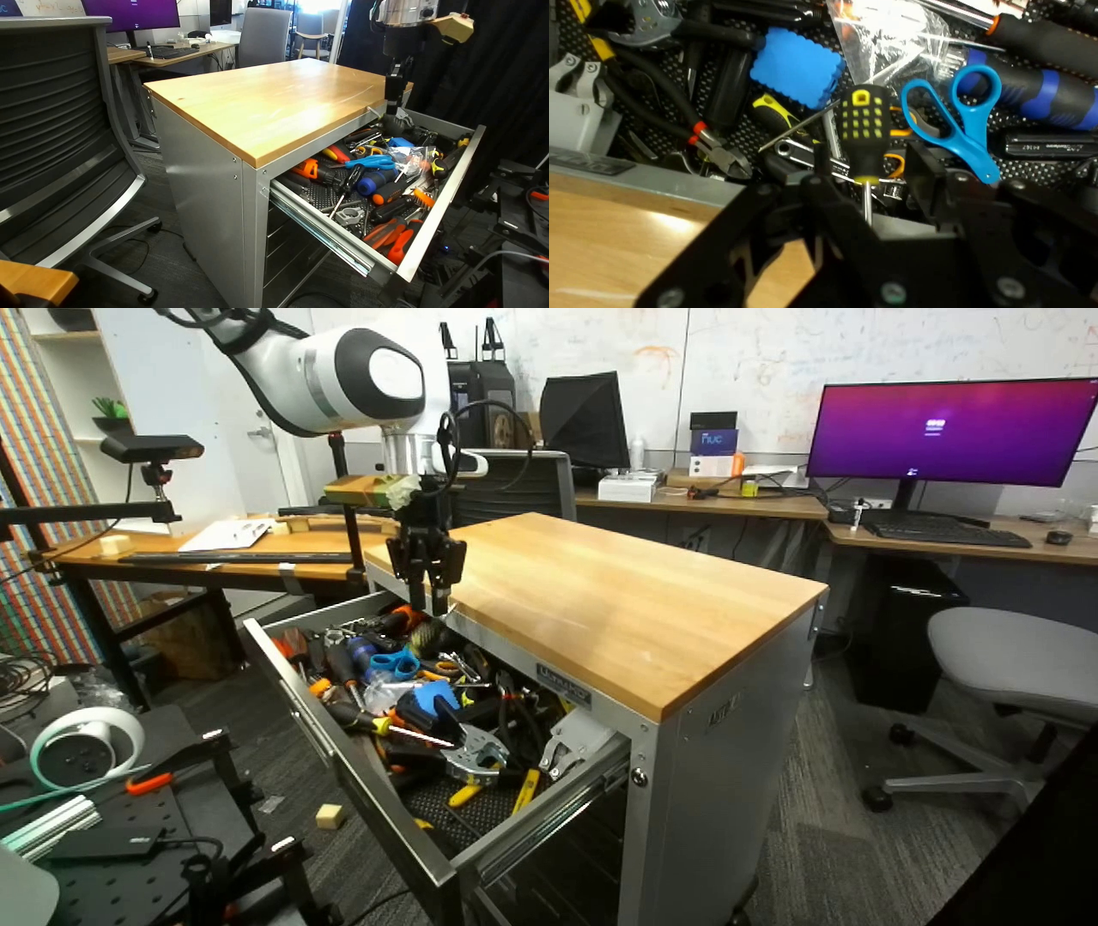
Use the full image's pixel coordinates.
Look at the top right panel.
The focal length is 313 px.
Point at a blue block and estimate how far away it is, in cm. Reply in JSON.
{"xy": [797, 66], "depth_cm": 24.5}
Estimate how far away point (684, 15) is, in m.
0.240
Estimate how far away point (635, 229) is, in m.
0.194
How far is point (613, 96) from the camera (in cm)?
28.1
